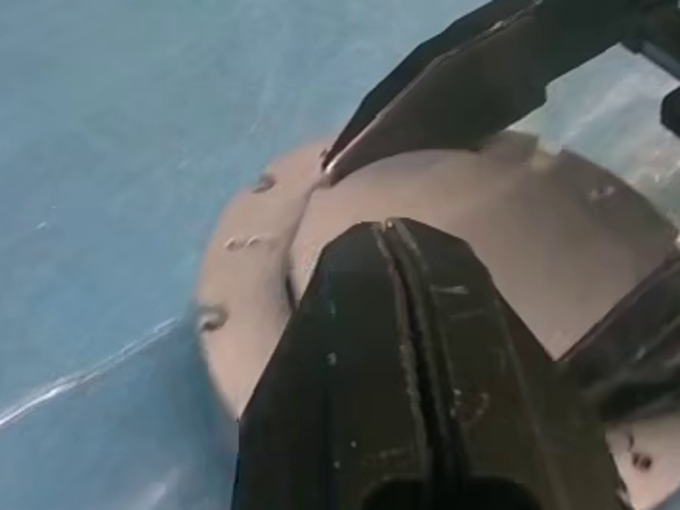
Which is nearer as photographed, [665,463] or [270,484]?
[270,484]

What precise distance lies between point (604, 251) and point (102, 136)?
127 millimetres

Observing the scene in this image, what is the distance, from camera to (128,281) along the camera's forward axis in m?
0.17

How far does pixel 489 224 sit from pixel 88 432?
88mm

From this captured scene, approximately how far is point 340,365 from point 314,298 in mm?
14

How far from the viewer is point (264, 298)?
140 mm

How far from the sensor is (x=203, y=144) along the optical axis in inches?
7.78

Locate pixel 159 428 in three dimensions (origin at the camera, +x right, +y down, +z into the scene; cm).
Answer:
(-3.6, 3.4, 15.1)

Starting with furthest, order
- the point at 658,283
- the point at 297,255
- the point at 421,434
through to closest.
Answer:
the point at 297,255
the point at 658,283
the point at 421,434

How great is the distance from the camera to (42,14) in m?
0.23

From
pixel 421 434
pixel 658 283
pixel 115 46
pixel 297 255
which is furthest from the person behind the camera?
pixel 115 46

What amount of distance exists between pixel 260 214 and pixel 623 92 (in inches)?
4.73

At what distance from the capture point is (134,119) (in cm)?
20.1

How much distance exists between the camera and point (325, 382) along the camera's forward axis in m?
0.07

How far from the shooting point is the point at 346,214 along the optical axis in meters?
0.14

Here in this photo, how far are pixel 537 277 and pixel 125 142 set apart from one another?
0.11 metres

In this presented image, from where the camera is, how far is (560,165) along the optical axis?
0.16m

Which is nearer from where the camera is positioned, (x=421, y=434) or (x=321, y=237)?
(x=421, y=434)

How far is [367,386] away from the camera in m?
0.07

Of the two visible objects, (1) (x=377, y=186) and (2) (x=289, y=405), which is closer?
(2) (x=289, y=405)

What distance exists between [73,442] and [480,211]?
91 millimetres

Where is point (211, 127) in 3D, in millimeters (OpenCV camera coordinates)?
(-35, -35, 201)

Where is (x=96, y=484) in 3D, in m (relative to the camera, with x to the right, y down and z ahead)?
(-0.046, 0.043, 0.144)
